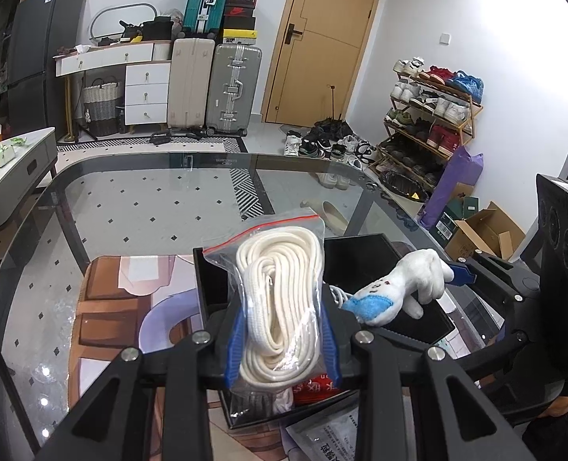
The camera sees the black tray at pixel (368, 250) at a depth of 9.0 inches.
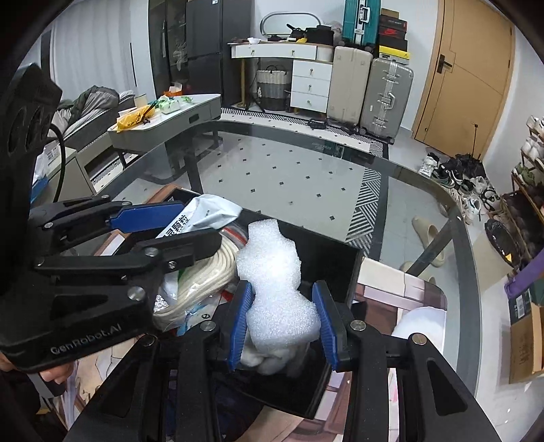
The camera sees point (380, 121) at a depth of 55.1 inches.
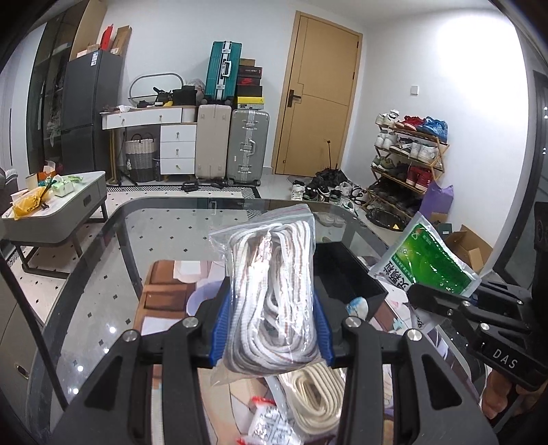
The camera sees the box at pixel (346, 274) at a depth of 11.5 inches.
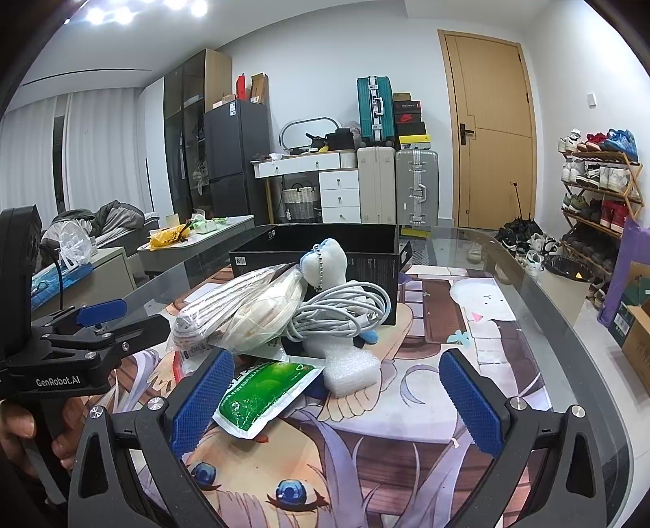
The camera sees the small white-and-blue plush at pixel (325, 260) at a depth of 7.6 inches.
